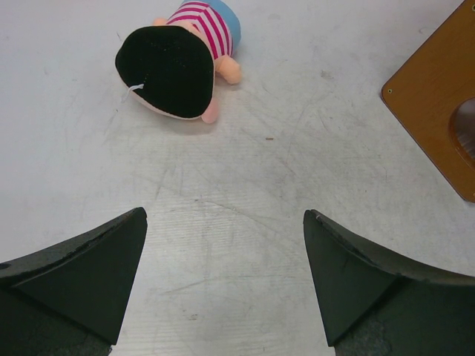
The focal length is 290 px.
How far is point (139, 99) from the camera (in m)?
0.328
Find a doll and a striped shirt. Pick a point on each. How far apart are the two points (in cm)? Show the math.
Doll: at (168, 59), depth ≈ 29.5 cm
Striped shirt: at (198, 12), depth ≈ 33.3 cm
Gap in the image plane ≈ 7.4 cm
Depth gap = 33.3 − 29.5 = 3.8 cm
Distance = √(gap in the image plane² + depth gap²) = √(7.4² + 3.8²) = 8.3 cm
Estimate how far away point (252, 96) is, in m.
0.393
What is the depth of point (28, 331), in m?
0.068
